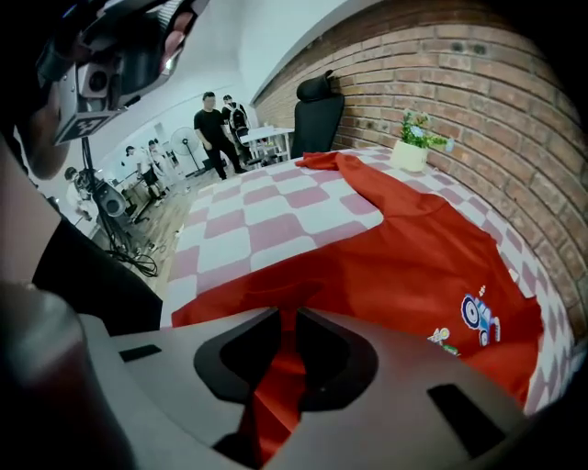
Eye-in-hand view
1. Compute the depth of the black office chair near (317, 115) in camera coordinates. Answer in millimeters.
Approximately 667 millimeters
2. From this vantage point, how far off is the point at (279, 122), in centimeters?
Approximately 165.1 centimeters
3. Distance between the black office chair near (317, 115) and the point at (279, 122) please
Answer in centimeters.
Approximately 139.3 centimeters
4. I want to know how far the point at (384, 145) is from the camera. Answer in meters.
Approximately 0.502 meters
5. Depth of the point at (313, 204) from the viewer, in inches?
Approximately 10.1 inches
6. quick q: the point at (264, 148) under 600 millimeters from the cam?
Nope
